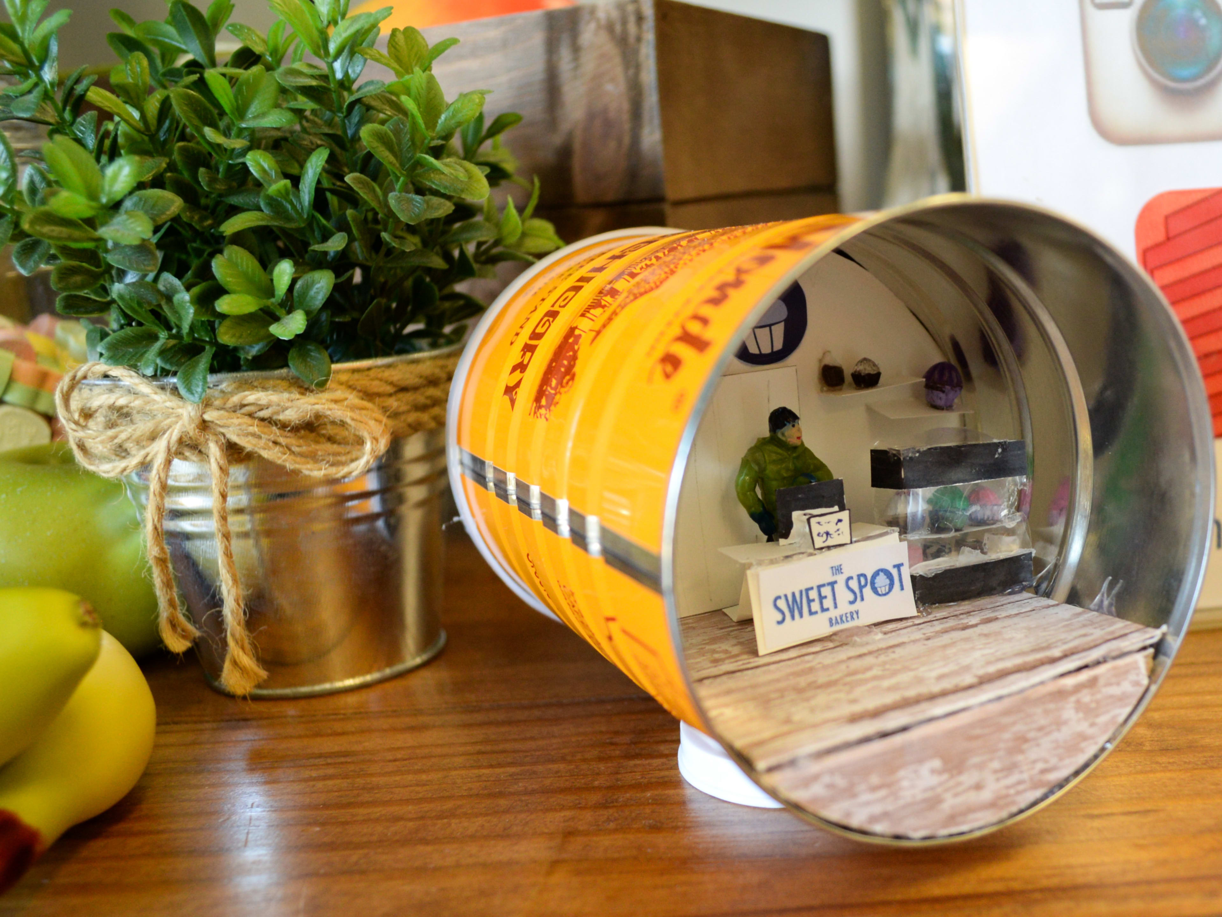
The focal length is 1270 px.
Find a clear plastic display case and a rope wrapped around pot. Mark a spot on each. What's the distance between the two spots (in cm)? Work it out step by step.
Clear plastic display case: pixel (958, 516), depth ≈ 31.3 cm
Rope wrapped around pot: pixel (238, 434), depth ≈ 31.6 cm
Difference across the image ≈ 17.9 cm
Depth difference = 31.6 − 31.3 = 0.3 cm
Straight-line distance = √(difference across the image² + depth difference²) = √(17.9² + 0.3²) = 17.9 cm
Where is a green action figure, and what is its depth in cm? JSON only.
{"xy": [776, 468], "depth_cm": 31.4}
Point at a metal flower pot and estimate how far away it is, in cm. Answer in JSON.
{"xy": [318, 565], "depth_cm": 34.4}
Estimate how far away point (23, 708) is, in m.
0.261
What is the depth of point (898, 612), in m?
0.303
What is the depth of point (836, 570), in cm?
29.7
